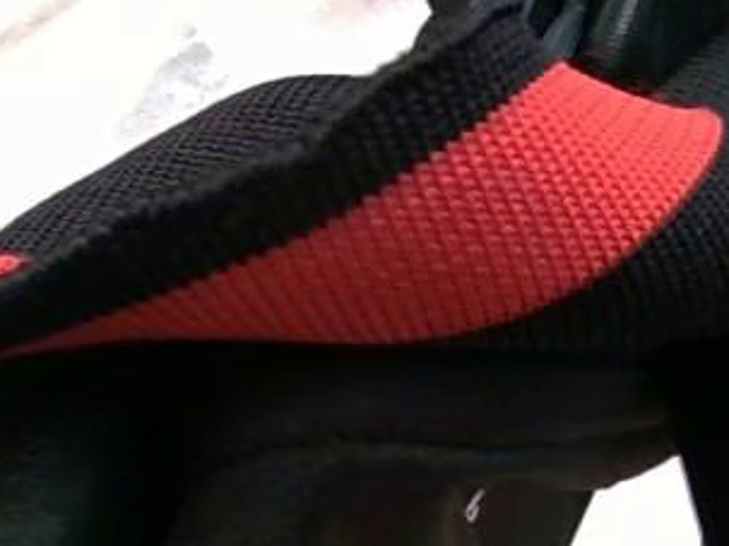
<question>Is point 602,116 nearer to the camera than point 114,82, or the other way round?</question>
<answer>point 602,116</answer>
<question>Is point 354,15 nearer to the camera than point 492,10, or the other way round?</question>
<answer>point 492,10</answer>
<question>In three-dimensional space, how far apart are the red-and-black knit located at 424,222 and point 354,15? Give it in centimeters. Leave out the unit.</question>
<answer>105.4</answer>
